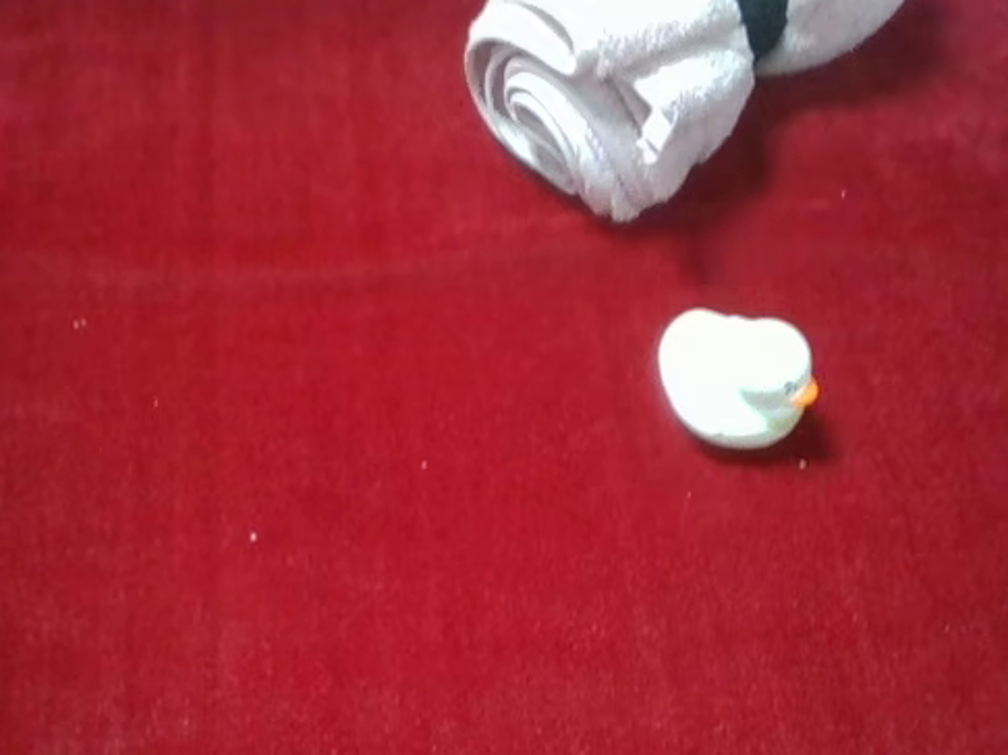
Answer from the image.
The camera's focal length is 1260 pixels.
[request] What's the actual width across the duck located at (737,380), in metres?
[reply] I'd estimate 0.048 metres.
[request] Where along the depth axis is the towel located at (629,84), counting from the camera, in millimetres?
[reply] I'd estimate 414 millimetres.
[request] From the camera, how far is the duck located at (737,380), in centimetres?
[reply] I'd say 39.6 centimetres.
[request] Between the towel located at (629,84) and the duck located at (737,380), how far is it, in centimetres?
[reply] About 10.5 centimetres, straight-line.
